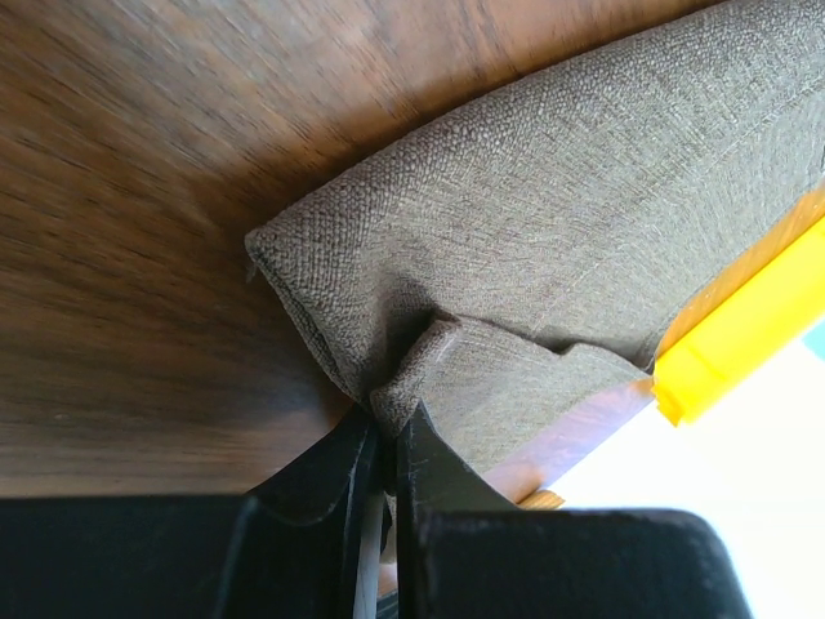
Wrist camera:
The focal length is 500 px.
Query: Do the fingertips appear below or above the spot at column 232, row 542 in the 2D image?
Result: above
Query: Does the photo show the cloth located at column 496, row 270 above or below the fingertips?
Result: above
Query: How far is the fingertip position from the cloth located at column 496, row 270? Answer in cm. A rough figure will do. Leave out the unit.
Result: 5
